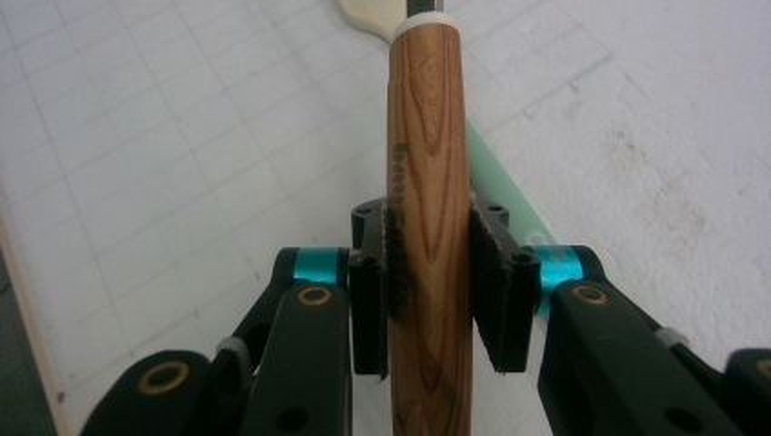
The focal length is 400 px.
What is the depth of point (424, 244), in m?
0.082
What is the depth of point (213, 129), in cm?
16.0
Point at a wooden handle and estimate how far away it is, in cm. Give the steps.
Location: (426, 231)
Opposite edges: (388, 230), (466, 229)
Apparent size = √((466 − 388)² + (230 − 229)²) = 78 px
True size ≈ 1.7 cm
Distance = focal length × true size ÷ apparent size = 400 × 1.7 ÷ 78 = 8.7 cm
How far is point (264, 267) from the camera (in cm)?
13.9
